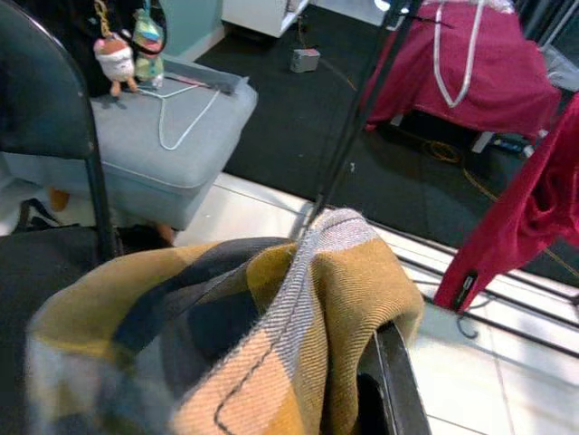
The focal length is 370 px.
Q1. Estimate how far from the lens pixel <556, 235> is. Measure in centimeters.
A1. 61.0 cm.

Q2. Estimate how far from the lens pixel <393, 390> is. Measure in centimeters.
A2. 6.4 cm.

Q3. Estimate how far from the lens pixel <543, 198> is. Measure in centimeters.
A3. 59.0 cm.

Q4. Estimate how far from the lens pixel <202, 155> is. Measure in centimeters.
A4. 83.4 cm.

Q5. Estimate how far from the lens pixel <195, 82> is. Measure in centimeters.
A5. 103.5 cm.

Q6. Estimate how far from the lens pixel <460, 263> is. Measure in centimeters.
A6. 69.4 cm.

